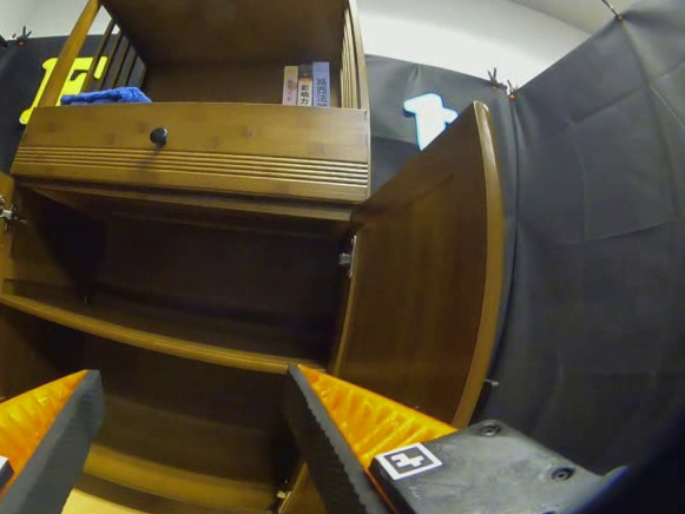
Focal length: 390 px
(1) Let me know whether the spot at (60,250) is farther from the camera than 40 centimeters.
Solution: yep
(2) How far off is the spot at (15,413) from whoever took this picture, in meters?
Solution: 0.080 meters
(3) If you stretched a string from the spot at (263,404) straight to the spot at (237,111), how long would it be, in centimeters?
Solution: 69.2 centimeters
